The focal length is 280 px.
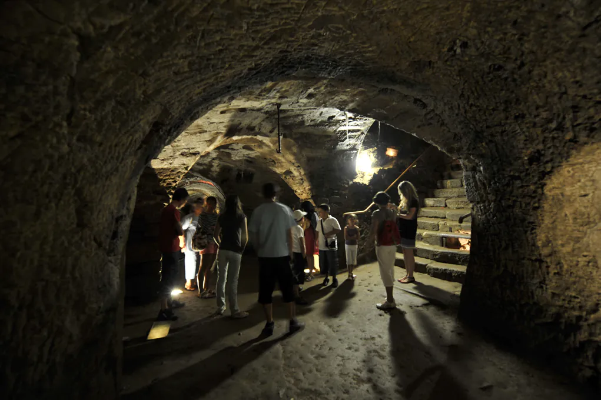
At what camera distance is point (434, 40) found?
2.15m

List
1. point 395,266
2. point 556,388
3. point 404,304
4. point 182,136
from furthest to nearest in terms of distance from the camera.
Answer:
point 395,266 > point 182,136 > point 404,304 > point 556,388

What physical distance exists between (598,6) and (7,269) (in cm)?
334

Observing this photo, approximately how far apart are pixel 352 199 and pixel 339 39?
4.78 m

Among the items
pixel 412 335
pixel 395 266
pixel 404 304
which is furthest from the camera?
pixel 395 266

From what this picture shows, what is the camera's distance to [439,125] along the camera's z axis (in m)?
3.38

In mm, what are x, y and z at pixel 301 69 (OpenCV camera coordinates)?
(11, -1164, 2508)

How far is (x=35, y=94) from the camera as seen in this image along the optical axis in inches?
47.1

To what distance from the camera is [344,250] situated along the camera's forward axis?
6531 millimetres

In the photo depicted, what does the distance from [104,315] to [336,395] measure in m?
1.65

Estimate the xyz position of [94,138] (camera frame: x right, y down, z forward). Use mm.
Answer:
(-1061, -317, 1447)

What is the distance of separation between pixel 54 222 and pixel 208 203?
2903 millimetres

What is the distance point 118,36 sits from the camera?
134 centimetres

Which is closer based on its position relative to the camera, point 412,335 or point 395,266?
point 412,335

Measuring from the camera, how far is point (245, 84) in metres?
2.47

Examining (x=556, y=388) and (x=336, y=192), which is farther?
(x=336, y=192)

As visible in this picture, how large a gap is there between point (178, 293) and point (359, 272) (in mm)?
3378

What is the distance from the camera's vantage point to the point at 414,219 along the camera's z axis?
452 cm

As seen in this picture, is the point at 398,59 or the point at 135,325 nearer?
the point at 398,59

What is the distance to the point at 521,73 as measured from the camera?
212 centimetres

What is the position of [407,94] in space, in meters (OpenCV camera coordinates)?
(1.18, -1.17, 3.12)

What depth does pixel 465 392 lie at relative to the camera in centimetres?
203

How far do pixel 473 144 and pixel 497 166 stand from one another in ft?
1.17
